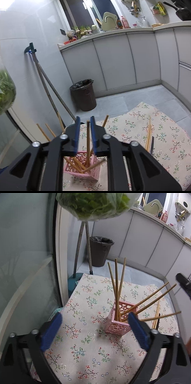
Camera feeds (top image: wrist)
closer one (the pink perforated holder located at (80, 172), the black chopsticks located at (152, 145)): The pink perforated holder.
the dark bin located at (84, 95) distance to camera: 925mm.
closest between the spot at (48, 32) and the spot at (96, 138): The spot at (96, 138).
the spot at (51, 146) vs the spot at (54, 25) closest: The spot at (51, 146).
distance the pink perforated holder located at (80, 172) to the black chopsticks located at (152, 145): 254mm.
